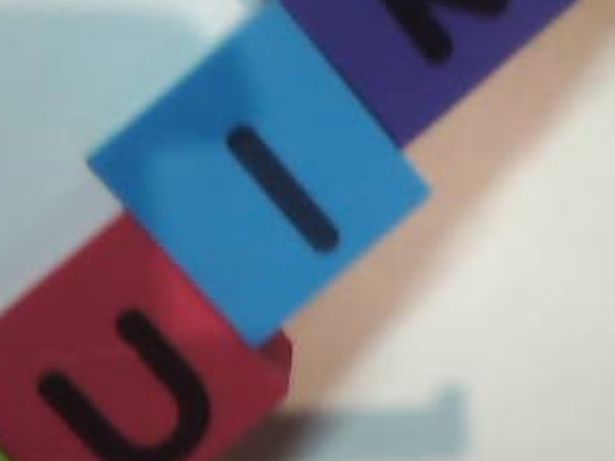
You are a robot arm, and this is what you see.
To get to the blue block at 260,172, must the red block at 112,384 move right or left in the picture?
1: left
2: right
2
The red block at 112,384 remains still. In the picture, must the blue block at 260,172 travel down or up to get to it?
1: down
2: up
1
Quick check: is the blue block at 260,172 narrow enough for fingers that open to 2 centimeters?
1: Yes
2: No
2
